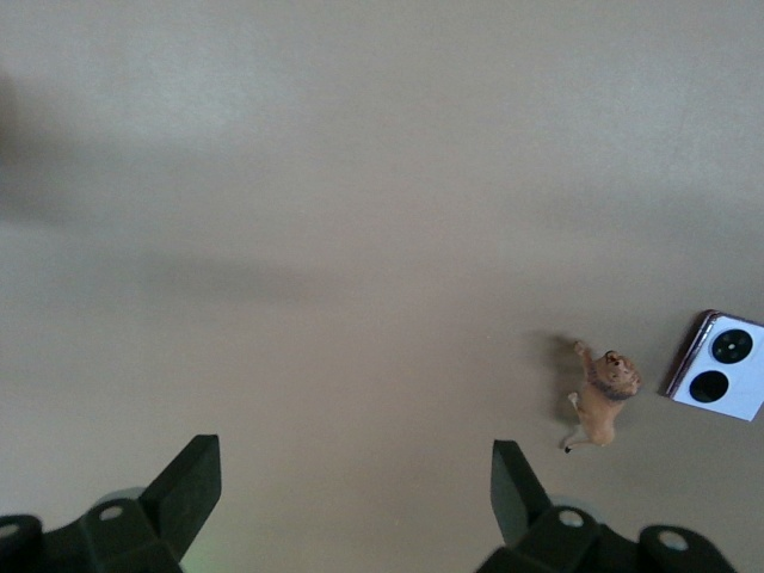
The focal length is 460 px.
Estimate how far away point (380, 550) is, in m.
0.499
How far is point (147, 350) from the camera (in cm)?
44.5
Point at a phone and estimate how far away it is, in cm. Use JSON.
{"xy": [718, 375], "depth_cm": 38.9}
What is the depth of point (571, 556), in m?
0.092
